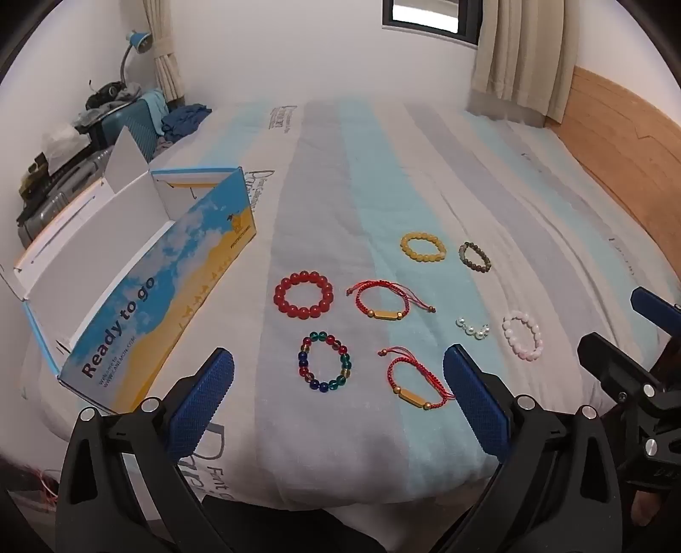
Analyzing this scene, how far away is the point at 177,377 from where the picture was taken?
241 mm

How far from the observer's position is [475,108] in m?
1.037

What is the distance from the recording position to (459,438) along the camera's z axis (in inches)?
8.34

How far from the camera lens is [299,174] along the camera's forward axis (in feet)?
1.863

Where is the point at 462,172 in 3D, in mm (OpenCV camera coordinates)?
(343, -295, 625)

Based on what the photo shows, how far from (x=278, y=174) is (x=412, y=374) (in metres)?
0.520

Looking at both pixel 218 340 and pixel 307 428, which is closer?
pixel 307 428

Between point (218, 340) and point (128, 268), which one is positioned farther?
point (128, 268)

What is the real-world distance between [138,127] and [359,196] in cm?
94.5

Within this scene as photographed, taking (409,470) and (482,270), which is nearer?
(409,470)

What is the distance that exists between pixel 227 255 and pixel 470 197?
516mm

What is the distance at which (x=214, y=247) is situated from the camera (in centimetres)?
31.3

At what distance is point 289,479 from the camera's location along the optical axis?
18.7 centimetres

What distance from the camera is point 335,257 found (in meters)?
0.374

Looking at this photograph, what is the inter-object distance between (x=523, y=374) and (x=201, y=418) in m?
0.337

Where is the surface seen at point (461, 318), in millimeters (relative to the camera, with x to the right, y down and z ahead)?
(155, 49, 303)

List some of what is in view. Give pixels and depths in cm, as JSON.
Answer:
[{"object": "bed", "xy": [426, 170], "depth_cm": 61.0}]

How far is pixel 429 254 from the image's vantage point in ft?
1.255
